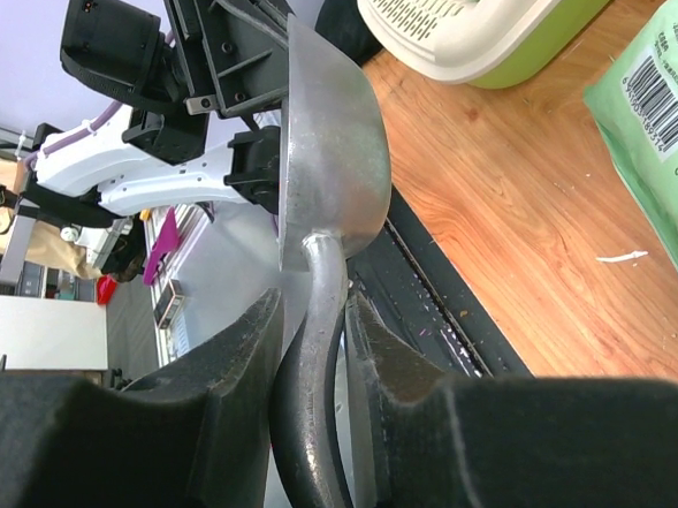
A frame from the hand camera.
The camera is separated from the point at (649, 300) by 0.315 meters.
From the viewpoint of this photo, the point at (488, 130) is 0.446 meters away.
The point at (560, 37) and the point at (406, 184) sit about 0.204 meters from each other.
Between the point at (195, 491) and the point at (83, 292), the lens is nearest to the point at (195, 491).
The point at (132, 305) sits deeper in the scene than the point at (406, 184), by 3.302 meters.
From the point at (195, 491) to the point at (649, 300) it is 0.348 meters.
The distance from the camera to the point at (560, 37) is 0.382 meters.
